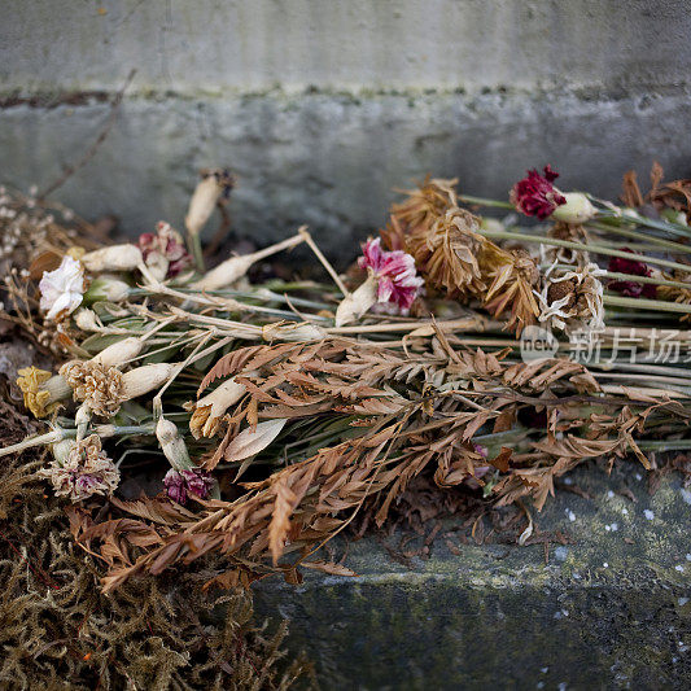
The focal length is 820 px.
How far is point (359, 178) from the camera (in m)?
0.593
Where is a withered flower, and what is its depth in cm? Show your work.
Location: (112, 384)
Edges: (70, 385), (169, 377)
Size in pixels = sqrt((169 - 70)**2 + (385 - 377)**2) = 99 px
True size ~ 5.1 cm
Distance from the camera = focal length * true size / size in pixels = 820 * 5.1 / 99 = 42.2 cm
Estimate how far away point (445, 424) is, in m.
0.442
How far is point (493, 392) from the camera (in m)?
0.441
